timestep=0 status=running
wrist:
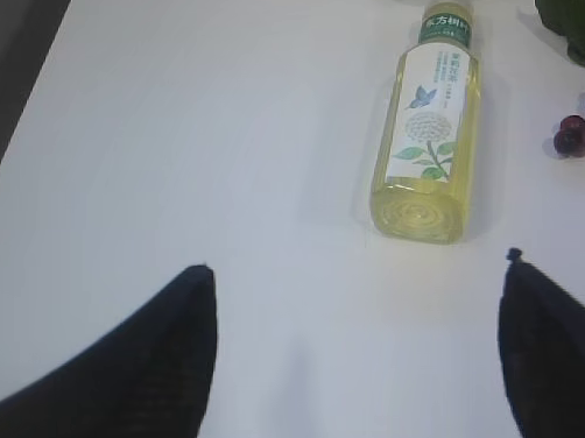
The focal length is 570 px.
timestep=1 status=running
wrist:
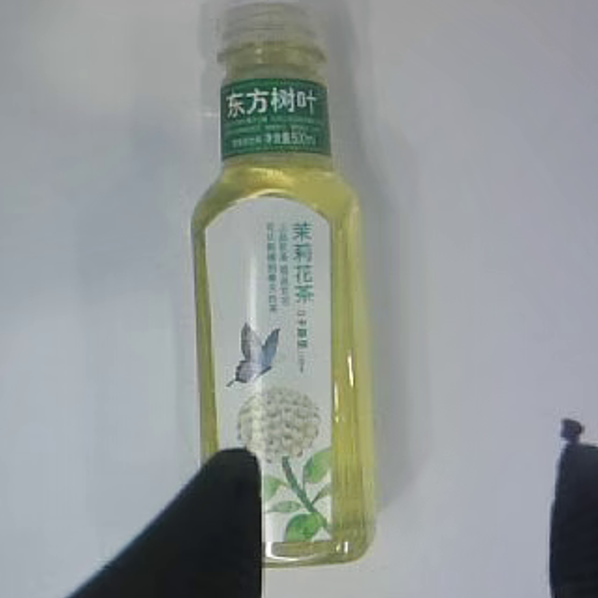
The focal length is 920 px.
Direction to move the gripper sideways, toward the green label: left.
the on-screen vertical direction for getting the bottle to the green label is up
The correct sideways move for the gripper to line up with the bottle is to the left.
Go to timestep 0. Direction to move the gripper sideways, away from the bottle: left.
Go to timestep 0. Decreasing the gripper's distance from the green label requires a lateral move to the right.
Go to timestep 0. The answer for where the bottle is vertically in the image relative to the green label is down.
